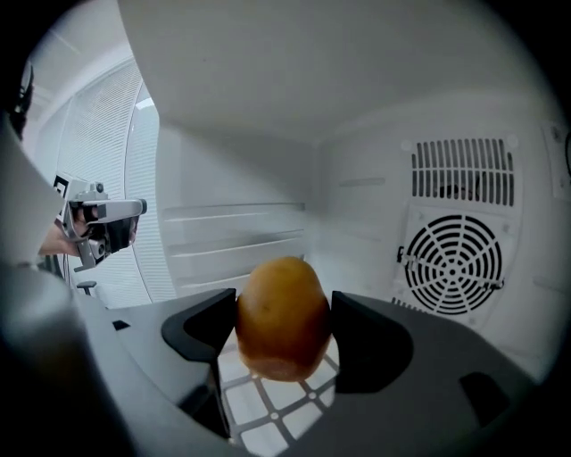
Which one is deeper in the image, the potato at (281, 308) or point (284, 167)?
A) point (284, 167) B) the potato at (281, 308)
A) point (284, 167)
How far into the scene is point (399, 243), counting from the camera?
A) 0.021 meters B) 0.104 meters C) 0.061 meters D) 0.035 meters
B) 0.104 meters
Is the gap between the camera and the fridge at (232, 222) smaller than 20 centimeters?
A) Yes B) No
A) Yes
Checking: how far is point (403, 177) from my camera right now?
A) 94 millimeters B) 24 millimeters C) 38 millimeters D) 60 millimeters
A) 94 millimeters
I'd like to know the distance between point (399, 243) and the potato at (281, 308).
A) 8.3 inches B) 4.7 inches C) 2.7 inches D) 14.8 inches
B) 4.7 inches
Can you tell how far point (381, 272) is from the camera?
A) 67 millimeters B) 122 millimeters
B) 122 millimeters
